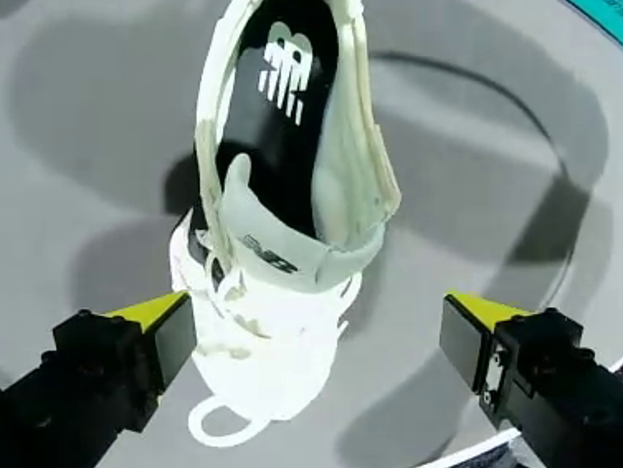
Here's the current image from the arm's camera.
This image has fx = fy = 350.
the spot at [549, 10] camera distance: 280 mm
the spot at [35, 220] distance to camera: 204 mm
spatial distance the spot at [154, 156] to the spot at [73, 265]: 106 mm
camera-to-spot at [73, 265] distance: 219 mm
